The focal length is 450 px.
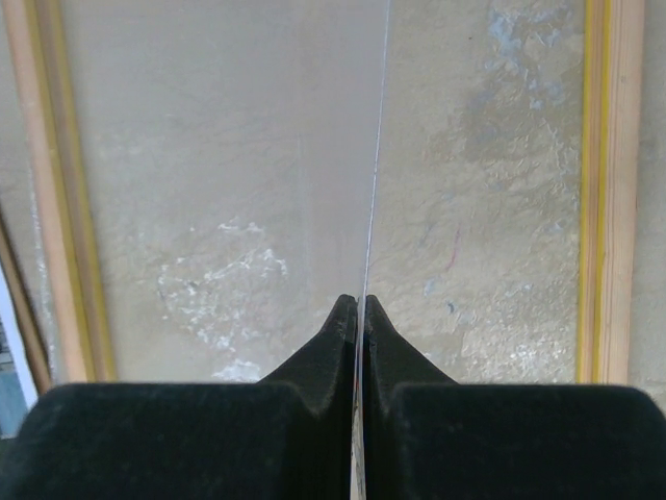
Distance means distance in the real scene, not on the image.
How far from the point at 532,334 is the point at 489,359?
1.11 inches

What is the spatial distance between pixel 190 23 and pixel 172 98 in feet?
0.142

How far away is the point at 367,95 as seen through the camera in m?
0.249

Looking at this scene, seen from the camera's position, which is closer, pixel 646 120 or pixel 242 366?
pixel 646 120

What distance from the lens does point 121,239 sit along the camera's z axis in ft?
0.973

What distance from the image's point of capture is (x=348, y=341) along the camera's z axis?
0.330 ft

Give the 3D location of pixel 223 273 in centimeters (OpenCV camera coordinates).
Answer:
(-6.7, 1.5, 28.5)

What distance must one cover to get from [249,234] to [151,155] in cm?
7.7

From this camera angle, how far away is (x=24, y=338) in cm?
32.2

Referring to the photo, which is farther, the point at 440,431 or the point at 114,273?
the point at 114,273

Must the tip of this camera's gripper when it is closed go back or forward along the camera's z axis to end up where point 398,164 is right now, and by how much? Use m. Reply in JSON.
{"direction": "forward", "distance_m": 0.102}

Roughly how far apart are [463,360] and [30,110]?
1.012ft

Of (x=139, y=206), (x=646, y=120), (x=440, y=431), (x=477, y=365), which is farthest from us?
(x=139, y=206)

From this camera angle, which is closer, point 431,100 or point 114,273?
point 431,100

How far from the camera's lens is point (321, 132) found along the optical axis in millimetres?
258

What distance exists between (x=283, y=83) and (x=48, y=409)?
0.810ft

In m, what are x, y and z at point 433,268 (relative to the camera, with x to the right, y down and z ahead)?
(0.058, 0.010, 0.255)

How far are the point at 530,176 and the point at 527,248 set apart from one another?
39 millimetres

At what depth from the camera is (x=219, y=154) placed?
273mm

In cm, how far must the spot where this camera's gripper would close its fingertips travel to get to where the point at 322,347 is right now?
5.3

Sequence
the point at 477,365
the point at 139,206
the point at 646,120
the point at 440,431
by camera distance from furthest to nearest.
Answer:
the point at 139,206, the point at 477,365, the point at 646,120, the point at 440,431

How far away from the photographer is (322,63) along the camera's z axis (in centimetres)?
25.1

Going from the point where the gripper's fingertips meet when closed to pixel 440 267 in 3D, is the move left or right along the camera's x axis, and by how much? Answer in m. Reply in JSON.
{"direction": "right", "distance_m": 0.053}

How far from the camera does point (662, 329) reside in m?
0.232

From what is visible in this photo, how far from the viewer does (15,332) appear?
32.0 cm

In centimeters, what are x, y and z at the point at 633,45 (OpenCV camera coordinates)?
(15.0, -10.2, 21.5)

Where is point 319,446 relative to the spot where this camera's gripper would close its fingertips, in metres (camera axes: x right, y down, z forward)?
(-0.010, 0.004, -0.099)
